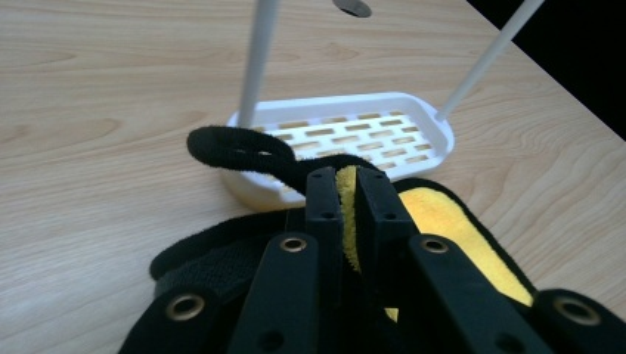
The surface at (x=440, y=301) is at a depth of 5.5 cm.
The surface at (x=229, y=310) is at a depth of 6.2 cm.
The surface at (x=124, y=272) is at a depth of 14.3 cm.
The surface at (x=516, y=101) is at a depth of 35.3 cm.
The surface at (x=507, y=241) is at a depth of 22.4 cm.
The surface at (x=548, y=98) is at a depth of 38.5 cm.
